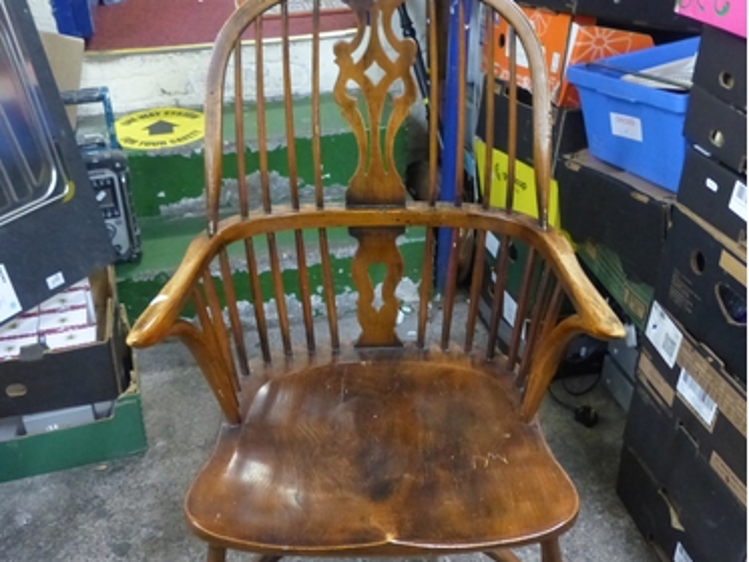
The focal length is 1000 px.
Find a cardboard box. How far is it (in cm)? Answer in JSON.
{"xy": [689, 486], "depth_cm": 154.2}
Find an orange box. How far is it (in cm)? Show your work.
Position in the image: (563, 49)
Edges: (494, 57), (653, 39)
Apparent size = √((653 - 494)² + (57 - 39)²) = 160 px
Actual size ≈ 28.7 cm
Distance = focal length × actual size / apparent size = 1000 × 28.7 / 160 = 179.4 cm
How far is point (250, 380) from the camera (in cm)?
149.2
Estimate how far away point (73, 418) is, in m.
1.870
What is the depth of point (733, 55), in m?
1.351
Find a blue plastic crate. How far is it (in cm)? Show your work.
Position in the image: (635, 113)
Edges: (619, 55), (657, 185)
Apparent size = √((657 - 619)² + (185 - 55)²) = 135 px
Actual size ≈ 22.5 cm
Distance = focal length × actual size / apparent size = 1000 × 22.5 / 135 = 166.7 cm
